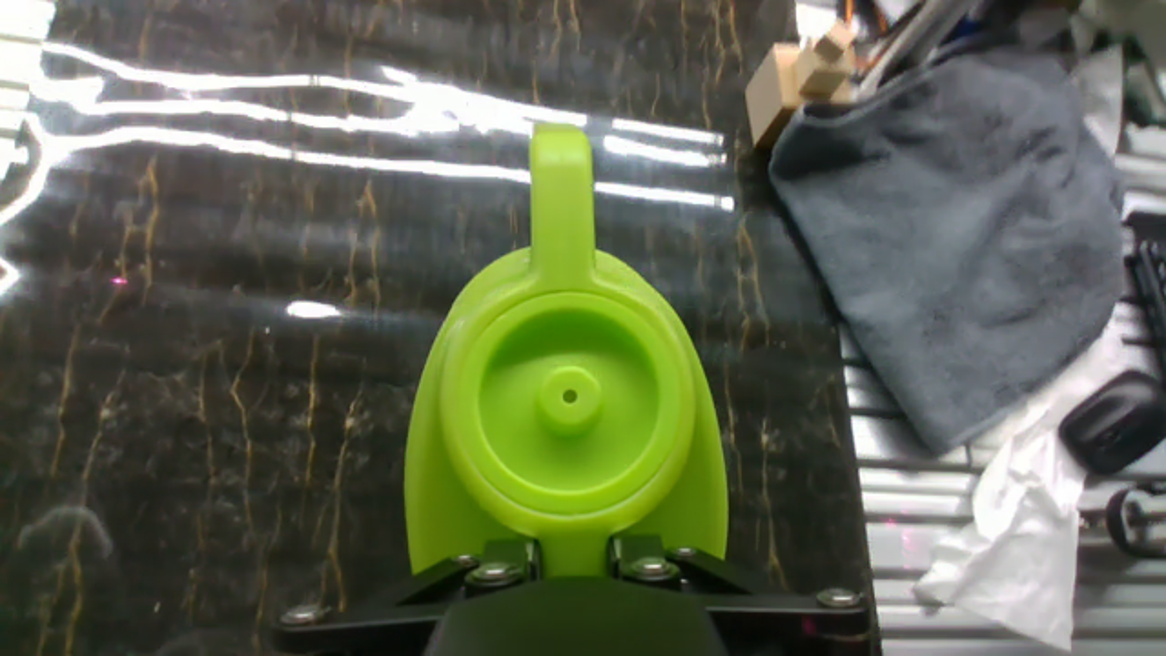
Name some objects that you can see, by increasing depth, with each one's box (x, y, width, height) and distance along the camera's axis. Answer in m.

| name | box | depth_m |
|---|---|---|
| wooden block | [813, 22, 41, 42] | 0.590 |
| white tissue | [915, 328, 211, 323] | 0.603 |
| wooden block | [794, 49, 59, 49] | 0.615 |
| black computer mouse | [1059, 372, 107, 102] | 0.634 |
| wooden block | [745, 44, 57, 104] | 0.639 |
| gray cloth | [769, 49, 353, 403] | 0.655 |

